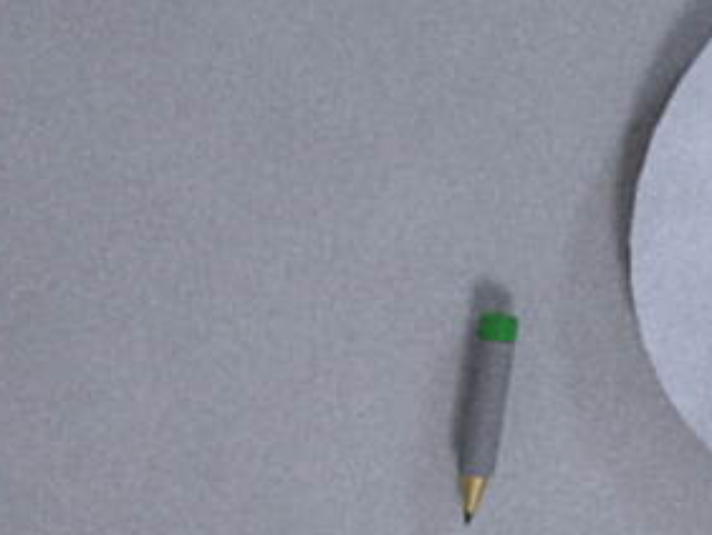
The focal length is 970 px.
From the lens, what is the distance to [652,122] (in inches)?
16.14

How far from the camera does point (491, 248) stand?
423mm

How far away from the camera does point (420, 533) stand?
447 mm

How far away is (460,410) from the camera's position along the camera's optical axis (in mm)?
436

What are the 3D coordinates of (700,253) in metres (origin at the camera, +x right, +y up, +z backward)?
(0.147, 0.006, -0.406)

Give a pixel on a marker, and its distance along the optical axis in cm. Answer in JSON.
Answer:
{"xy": [486, 405], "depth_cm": 41.7}

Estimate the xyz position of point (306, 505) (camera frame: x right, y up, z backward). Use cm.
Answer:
(-2.3, -11.2, -44.9)

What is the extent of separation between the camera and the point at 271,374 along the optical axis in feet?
1.44

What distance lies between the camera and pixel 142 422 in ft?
1.47

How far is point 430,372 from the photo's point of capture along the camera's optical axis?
43.4 centimetres

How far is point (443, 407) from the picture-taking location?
0.44m
